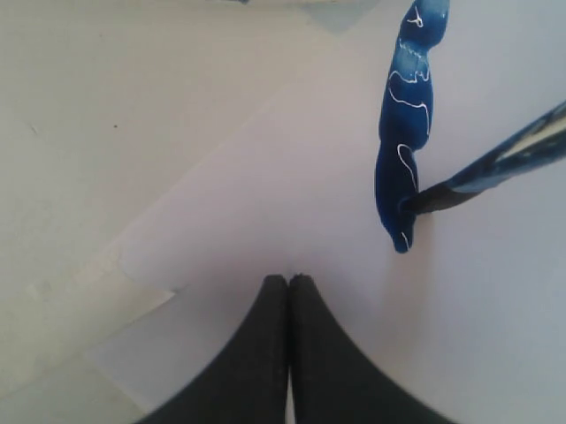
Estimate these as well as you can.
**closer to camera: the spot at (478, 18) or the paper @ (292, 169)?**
The nearer one is the paper @ (292, 169).

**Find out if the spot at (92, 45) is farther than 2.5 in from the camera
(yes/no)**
Yes.

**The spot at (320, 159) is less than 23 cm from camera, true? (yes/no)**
Yes.

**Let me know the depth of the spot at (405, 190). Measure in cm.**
I'd say 16.2 cm.

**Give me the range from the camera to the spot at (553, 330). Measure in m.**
It's roughly 0.169 m from the lens.

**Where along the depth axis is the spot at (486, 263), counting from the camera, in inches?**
Maybe 6.6 in.

